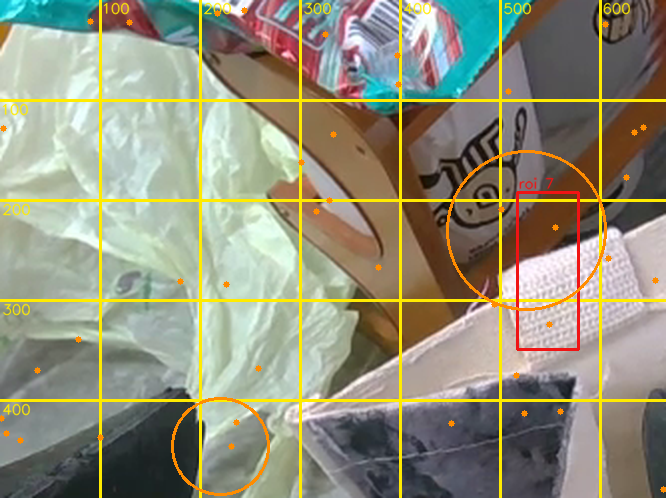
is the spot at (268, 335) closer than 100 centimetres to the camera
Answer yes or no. Yes.
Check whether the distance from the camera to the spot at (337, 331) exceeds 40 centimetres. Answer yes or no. Yes.
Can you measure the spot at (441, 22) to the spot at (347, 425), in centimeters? 12.0
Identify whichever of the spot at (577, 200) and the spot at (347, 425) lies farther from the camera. spot at (577, 200)
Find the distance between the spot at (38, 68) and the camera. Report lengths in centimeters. 54.2
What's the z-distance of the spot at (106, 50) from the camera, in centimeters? 54.6
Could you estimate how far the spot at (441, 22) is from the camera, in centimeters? 23.3
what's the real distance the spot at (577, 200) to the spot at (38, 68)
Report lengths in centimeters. 35.9
